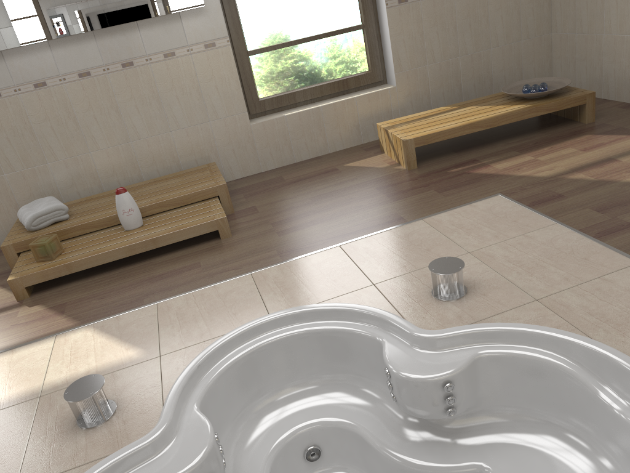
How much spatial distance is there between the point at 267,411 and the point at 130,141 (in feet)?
8.28

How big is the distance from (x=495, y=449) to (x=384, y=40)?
3.44m

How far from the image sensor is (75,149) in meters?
4.00

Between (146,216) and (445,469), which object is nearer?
(445,469)

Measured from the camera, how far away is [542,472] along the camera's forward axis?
6.32ft

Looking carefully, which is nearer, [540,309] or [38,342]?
[540,309]

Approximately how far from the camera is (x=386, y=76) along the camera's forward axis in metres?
4.68

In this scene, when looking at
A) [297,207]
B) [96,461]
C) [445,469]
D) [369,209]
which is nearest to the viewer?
[96,461]

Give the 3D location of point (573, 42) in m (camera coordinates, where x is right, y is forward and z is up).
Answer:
(2.17, 4.58, 1.62)

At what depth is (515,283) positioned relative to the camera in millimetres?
2310

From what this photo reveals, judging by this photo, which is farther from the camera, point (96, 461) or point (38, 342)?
point (38, 342)

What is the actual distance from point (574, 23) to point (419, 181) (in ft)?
7.25

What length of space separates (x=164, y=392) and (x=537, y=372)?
1402mm

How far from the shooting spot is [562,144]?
3688 mm

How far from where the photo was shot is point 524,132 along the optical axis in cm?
408

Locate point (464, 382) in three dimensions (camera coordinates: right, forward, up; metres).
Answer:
(0.55, 2.01, -0.54)

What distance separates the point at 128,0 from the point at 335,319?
2.71 meters

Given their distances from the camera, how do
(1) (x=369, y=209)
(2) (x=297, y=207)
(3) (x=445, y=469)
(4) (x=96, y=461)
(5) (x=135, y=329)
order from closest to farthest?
(4) (x=96, y=461) < (3) (x=445, y=469) < (5) (x=135, y=329) < (1) (x=369, y=209) < (2) (x=297, y=207)

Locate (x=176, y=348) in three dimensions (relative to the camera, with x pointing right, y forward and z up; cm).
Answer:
(-60, 237, -49)

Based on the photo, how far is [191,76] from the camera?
4054 mm

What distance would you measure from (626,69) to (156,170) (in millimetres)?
3671

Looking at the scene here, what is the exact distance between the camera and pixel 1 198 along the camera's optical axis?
398 centimetres

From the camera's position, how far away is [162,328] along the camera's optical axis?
100 inches
